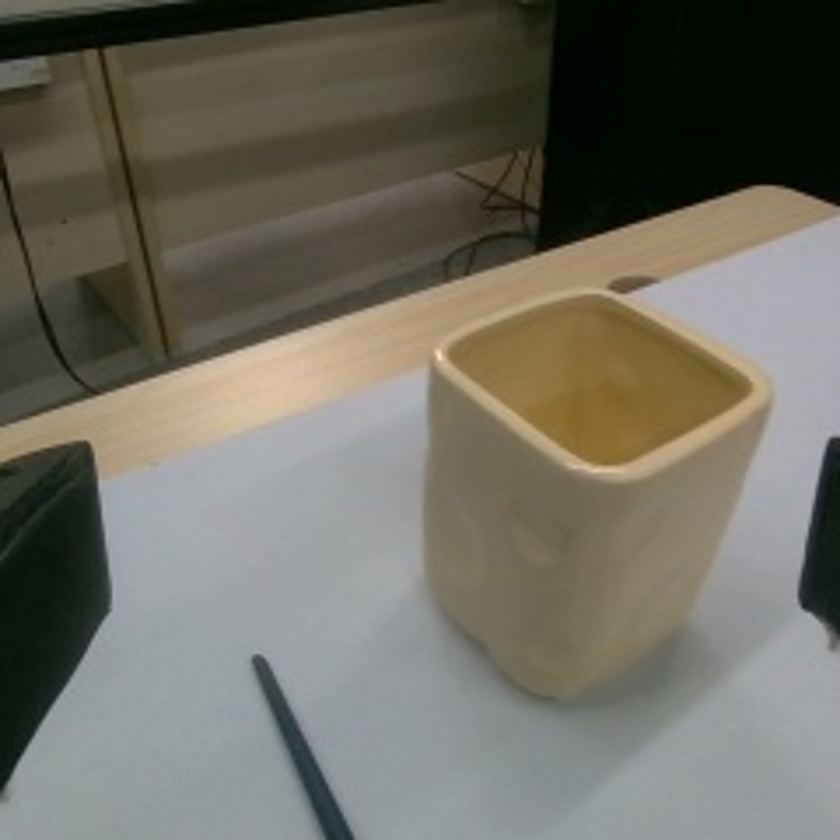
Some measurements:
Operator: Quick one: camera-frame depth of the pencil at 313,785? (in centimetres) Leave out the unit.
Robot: 24.0
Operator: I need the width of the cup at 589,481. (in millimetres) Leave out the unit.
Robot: 104
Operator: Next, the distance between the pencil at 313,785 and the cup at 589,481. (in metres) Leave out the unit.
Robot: 0.133
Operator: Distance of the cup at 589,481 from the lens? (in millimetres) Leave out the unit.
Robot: 194
